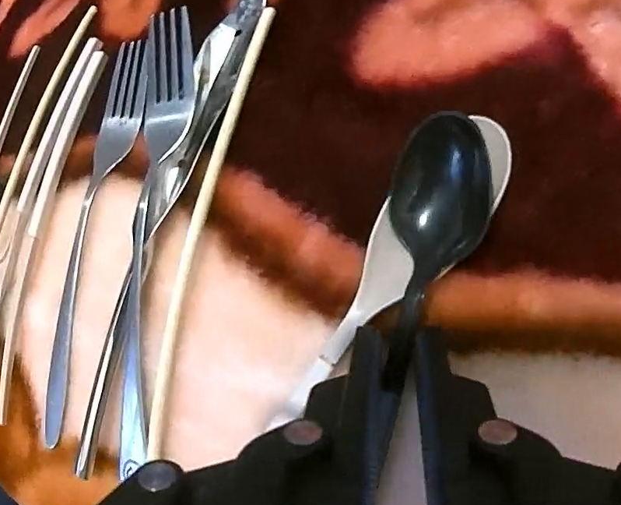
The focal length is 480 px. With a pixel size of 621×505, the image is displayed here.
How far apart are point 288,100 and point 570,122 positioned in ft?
0.304

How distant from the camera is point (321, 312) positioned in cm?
13.9

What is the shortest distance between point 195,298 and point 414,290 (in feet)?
0.240

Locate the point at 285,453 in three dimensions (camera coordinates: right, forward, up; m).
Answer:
(-0.005, 0.076, -0.034)

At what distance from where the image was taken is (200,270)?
15.7 centimetres

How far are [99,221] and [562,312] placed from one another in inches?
6.62

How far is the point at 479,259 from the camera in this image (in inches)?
4.96

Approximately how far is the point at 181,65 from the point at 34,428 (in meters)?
0.163

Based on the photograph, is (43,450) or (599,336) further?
(43,450)

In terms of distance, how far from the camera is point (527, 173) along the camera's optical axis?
126 millimetres

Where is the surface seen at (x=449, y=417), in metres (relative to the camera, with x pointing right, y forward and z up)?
(0.026, 0.085, -0.032)

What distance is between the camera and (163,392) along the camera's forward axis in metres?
0.153

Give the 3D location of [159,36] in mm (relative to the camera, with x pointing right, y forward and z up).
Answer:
(-60, 162, 80)

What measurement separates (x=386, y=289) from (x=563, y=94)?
0.266 ft

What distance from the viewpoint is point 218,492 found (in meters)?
0.072

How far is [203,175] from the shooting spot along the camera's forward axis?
16.2 centimetres

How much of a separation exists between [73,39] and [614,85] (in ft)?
0.793

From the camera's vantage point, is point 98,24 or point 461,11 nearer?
point 461,11

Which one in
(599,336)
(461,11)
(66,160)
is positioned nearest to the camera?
(599,336)

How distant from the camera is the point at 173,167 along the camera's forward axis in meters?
0.163

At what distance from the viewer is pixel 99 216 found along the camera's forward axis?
0.180m

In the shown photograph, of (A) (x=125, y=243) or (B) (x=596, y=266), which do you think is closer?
(B) (x=596, y=266)

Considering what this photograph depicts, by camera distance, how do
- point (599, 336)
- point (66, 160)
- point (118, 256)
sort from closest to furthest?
1. point (599, 336)
2. point (118, 256)
3. point (66, 160)
